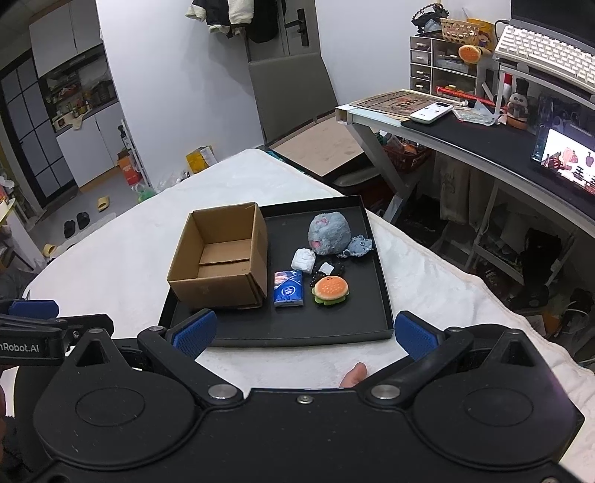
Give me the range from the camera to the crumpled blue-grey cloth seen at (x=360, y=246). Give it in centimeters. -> 52.0 centimeters.
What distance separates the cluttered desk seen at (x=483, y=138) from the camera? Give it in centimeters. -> 40.8 centimeters.
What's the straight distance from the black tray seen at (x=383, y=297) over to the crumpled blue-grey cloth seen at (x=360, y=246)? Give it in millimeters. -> 113 millimeters.
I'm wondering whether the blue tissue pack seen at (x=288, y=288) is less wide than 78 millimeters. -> Yes.
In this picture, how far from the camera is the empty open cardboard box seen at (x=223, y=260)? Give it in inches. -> 21.9 inches.
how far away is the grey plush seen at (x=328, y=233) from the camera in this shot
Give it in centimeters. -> 51.0 centimeters.
